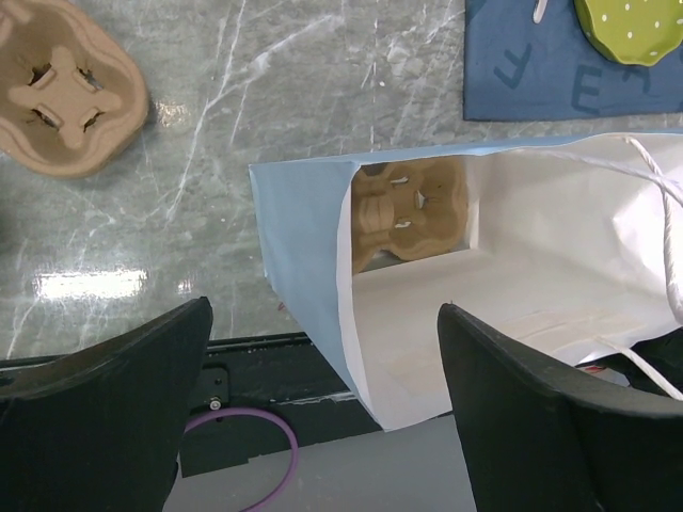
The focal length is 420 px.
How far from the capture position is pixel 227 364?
1.364ft

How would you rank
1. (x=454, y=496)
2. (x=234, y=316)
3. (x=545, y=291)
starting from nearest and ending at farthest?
1. (x=545, y=291)
2. (x=234, y=316)
3. (x=454, y=496)

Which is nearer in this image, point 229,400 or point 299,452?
point 229,400

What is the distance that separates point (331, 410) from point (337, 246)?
348mm

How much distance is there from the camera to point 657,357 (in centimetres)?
47.6

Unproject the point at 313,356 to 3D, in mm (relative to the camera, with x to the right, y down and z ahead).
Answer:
(-29, 105, 446)

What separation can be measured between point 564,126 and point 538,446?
53.5cm

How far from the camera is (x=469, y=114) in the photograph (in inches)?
17.90

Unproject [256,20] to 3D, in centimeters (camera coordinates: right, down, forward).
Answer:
(-7.5, -21.4, 37.2)

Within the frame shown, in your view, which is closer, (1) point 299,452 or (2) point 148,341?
(2) point 148,341

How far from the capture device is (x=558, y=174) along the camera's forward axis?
31.0 cm

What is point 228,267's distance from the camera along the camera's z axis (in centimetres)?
40.1

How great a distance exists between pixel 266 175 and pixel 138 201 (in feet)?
0.427

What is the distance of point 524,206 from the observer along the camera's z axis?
352 mm

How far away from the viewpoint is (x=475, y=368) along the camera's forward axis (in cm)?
10.7

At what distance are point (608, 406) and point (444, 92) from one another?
1.451ft

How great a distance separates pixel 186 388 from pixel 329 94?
0.345m

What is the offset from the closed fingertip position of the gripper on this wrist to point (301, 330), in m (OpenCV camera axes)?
(-0.035, 0.057, 0.289)

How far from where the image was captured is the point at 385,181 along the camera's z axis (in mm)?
420

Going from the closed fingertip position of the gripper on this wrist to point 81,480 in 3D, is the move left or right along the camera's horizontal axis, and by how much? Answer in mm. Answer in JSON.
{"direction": "left", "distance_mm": 42}

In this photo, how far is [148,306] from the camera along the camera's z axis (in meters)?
0.383

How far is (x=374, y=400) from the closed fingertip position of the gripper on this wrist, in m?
0.059

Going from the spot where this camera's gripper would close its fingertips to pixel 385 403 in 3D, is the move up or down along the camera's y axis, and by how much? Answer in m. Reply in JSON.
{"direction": "down", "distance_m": 0.045}

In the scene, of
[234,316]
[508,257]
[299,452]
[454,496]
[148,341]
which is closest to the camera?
[148,341]

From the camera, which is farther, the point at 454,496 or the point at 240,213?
the point at 454,496

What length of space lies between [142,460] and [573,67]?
1.912 feet

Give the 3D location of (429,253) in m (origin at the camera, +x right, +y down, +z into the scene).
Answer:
(0.091, -0.006, 0.428)
